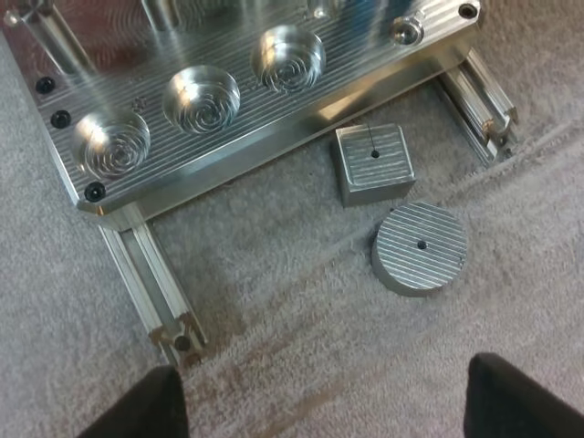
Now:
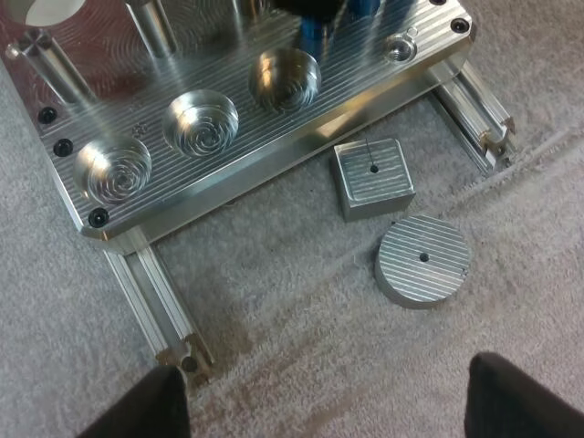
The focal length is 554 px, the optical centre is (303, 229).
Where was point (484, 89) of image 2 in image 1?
[489, 78]
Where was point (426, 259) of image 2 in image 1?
[424, 247]
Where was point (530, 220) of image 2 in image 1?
[529, 212]
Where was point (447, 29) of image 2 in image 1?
[455, 14]
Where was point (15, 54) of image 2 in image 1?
[14, 21]
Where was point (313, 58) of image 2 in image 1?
[318, 38]
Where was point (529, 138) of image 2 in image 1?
[531, 129]
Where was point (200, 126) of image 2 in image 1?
[200, 103]
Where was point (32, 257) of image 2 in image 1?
[25, 231]
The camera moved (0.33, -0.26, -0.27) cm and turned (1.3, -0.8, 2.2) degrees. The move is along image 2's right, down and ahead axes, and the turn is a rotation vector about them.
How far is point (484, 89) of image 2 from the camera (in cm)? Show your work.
In image 1: (489, 78)
Lens distortion: small
Without the rotation = (489, 78) rotated by (-1.3, 0.8, -2.2) degrees = (491, 84)
Parallax in x = 491 - 484 = 7 px, too small to triangulate
Estimated depth ≈ 34.0 cm
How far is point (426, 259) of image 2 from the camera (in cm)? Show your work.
In image 1: (424, 247)
Lens distortion: small
Without the rotation = (424, 247) rotated by (-1.3, 0.8, -2.2) degrees = (433, 255)
Parallax in x = 433 - 426 = 7 px, too small to triangulate
Estimated depth ≈ 30.4 cm
